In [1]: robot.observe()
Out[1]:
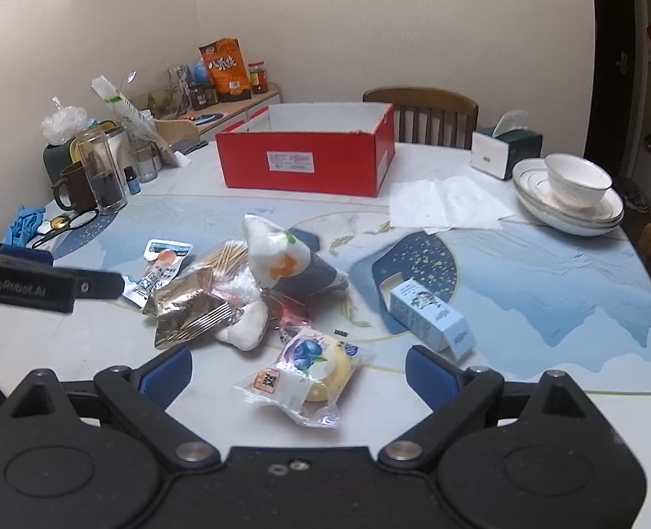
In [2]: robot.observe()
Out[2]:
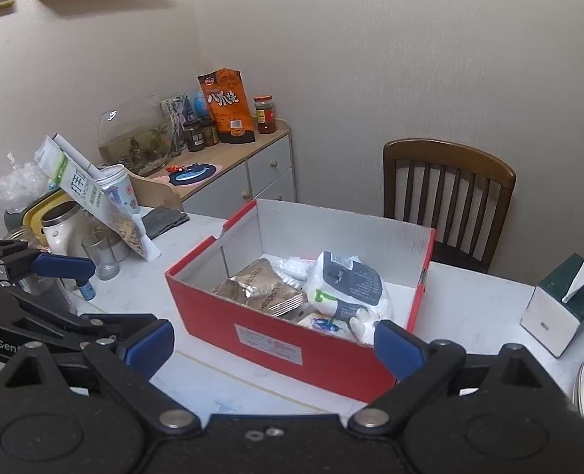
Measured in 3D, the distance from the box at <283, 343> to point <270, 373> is 75 mm.
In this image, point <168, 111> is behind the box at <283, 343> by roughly 628 mm.
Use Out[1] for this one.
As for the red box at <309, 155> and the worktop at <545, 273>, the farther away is the red box.
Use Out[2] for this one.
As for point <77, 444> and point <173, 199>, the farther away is point <173, 199>.
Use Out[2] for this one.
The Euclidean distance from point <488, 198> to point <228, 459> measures 1106 mm.
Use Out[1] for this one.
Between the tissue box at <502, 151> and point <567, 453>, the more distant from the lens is the tissue box at <502, 151>.
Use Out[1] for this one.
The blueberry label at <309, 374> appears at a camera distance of 250 mm.
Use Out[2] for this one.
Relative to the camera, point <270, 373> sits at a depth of 368 mm.
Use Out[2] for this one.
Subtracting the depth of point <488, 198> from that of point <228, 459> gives -882 mm.
